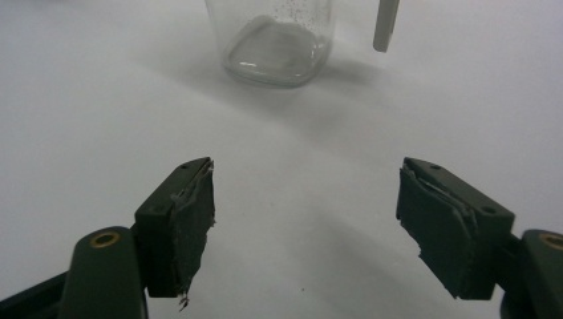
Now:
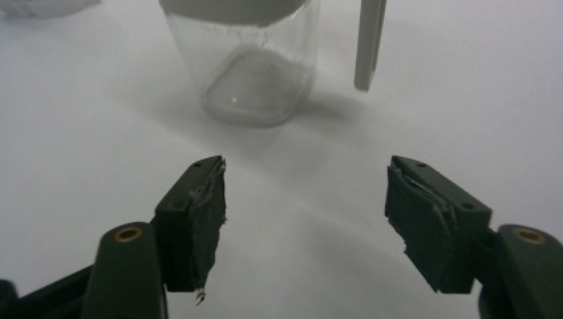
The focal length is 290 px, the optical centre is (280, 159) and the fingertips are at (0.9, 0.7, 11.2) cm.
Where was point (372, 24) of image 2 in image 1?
out of view
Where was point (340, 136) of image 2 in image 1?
[357, 101]
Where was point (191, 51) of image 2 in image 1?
[218, 17]
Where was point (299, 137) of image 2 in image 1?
[316, 100]
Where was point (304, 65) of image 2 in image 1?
[323, 35]
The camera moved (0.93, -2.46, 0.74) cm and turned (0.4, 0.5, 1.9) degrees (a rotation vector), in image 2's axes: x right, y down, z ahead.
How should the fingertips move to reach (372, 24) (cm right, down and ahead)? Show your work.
Same point in image 1: out of view, so can't triangulate
Estimated depth: about 14.6 cm
Right of the camera = (x - centre x) * depth / focal length = (372 - 280) * 14.6 / 290 = 4.6 cm
Down from the camera = (y - centre y) * depth / focal length = (24 - 159) * 14.6 / 290 = -6.8 cm
From the fingertips = (right, down, depth) - fingertips = (4.6, -6.8, 14.6) - (0.9, 0.7, 11.2) = (3.7, -7.5, 3.4) cm
Would the fingertips close on that exact spot? no
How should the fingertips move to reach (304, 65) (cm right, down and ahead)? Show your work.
Same point in image 1: (323, 35)
Lens distortion: small
With the camera's turn undone = (323, 35) rotated by (-0.4, -0.5, -1.9) degrees = (316, 36)
Parallax in y = 36 - 65 = -29 px
Pixels from centre = 36 - 159 = -123 px
Depth = (focal length * move down - pixels from centre * move ahead) / parallax = (290 * (-2.46) - (-123) * 0.74) / (-29) = (-713.4 - (-91.02)) / (-29) = -622.38 / (-29) = 21.5 cm
Right of the camera = (x - centre x) * depth / focal length = (304 - 280) * 21.5 / 290 = 1.8 cm
Down from the camera = (y - centre y) * depth / focal length = (65 - 159) * 21.5 / 290 = -7.0 cm
From the fingertips = (right, down, depth) - fingertips = (1.8, -7.0, 21.5) - (0.9, 0.7, 11.2) = (0.9, -7.7, 10.3) cm
Would the fingertips close on that exact spot? no
